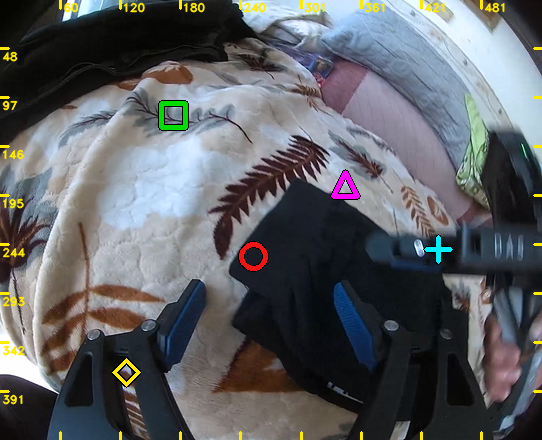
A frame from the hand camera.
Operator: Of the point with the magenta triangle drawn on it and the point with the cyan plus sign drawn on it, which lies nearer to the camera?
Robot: The point with the cyan plus sign drawn on it.
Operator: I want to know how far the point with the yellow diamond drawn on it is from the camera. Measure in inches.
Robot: 2.9in.
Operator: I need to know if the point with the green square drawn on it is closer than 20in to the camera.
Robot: Yes.
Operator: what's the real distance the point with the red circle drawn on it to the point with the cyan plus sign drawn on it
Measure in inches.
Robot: 4.7in.
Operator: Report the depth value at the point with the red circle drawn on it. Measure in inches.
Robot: 5.4in.
